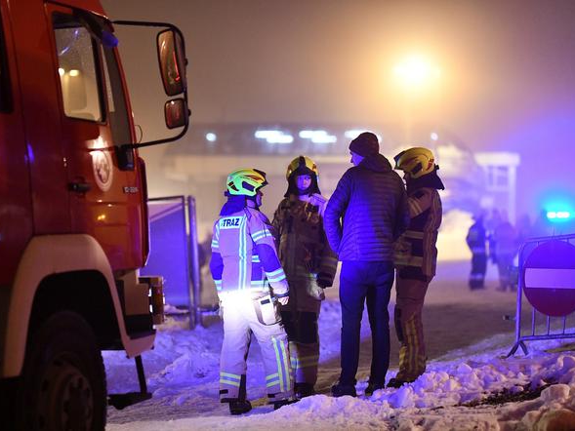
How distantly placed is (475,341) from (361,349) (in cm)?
155

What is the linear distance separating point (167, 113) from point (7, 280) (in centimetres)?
188

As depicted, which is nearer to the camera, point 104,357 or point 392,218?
point 392,218

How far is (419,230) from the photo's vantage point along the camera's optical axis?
674 cm

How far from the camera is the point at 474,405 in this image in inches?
210

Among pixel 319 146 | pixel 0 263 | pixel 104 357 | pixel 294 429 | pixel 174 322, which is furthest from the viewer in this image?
pixel 319 146

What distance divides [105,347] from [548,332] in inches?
194

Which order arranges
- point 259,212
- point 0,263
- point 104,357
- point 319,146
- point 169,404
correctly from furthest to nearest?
point 319,146, point 104,357, point 169,404, point 259,212, point 0,263

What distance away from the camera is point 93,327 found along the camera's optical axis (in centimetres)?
486

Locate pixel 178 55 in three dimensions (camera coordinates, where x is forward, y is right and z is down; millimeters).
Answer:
(4948, -702, -1031)

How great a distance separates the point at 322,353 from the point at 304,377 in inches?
137

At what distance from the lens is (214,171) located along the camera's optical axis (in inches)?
2212

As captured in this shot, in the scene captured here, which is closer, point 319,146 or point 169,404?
point 169,404

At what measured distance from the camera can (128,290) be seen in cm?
523

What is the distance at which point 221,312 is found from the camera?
21.3 feet

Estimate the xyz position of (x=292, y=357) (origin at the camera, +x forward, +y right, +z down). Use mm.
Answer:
(6930, 44, 1277)

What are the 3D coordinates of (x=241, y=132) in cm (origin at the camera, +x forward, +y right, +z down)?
(5659, -337, -613)

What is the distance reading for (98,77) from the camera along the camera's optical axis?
5002mm

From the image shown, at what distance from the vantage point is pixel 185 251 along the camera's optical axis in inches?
446

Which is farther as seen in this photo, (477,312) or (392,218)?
(477,312)

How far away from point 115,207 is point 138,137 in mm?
788

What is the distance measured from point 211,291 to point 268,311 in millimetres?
13149

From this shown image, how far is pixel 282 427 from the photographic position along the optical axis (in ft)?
16.6
